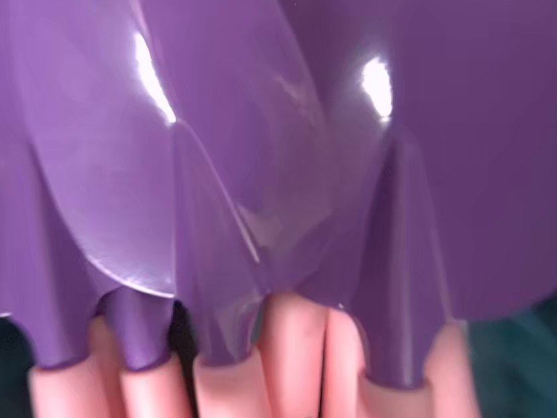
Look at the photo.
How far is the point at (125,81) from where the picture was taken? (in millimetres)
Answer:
76
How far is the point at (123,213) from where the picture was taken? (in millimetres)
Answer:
85
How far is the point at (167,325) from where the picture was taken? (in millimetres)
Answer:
114
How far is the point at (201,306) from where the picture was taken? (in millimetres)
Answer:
90
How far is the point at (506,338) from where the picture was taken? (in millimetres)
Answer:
142
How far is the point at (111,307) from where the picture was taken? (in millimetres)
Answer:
108
